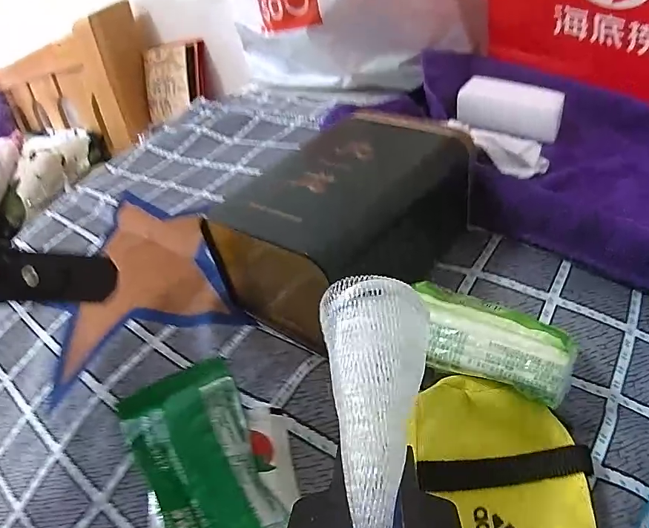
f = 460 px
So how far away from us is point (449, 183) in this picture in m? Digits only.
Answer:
0.214
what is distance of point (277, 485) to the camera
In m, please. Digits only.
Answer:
0.159
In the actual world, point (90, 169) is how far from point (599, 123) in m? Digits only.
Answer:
1.133
